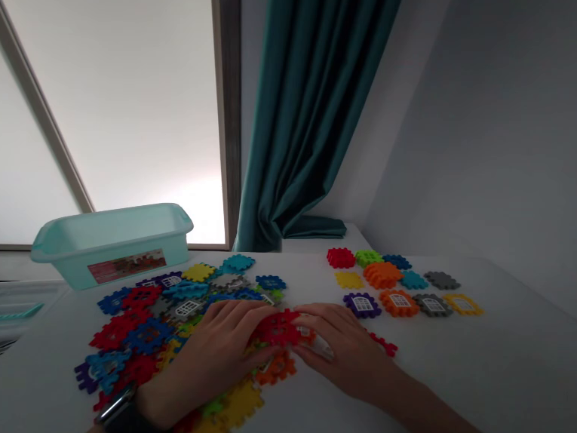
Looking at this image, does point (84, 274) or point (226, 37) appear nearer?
point (84, 274)

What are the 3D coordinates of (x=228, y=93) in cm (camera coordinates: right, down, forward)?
(-22.7, -61.9, 83.0)

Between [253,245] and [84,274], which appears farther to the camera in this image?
[253,245]

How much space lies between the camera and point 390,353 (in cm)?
37.7

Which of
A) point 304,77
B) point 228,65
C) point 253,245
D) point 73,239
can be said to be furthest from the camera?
point 253,245

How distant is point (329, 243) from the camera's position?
1083mm

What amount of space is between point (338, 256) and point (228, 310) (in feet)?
1.01

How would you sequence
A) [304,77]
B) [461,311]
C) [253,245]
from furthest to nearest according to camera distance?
1. [253,245]
2. [304,77]
3. [461,311]

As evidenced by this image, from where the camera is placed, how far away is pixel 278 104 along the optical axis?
28.75 inches

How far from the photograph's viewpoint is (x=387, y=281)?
0.49 m

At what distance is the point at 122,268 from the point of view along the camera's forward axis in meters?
0.44

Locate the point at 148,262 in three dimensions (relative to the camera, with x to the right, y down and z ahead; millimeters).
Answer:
(-274, 118, 464)

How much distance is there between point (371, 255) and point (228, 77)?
3.000 feet

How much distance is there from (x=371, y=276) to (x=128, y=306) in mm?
443

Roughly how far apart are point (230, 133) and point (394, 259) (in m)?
0.84

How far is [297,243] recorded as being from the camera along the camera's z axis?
3.520 ft

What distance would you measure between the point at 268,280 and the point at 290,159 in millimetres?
621

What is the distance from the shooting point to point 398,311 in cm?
43.4

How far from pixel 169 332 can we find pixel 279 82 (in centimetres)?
86.1

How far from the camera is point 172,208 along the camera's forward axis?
52.9cm

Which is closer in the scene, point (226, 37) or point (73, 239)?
point (73, 239)

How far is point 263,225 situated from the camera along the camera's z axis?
1154mm

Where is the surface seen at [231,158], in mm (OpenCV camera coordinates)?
(-254, -343, 1015)
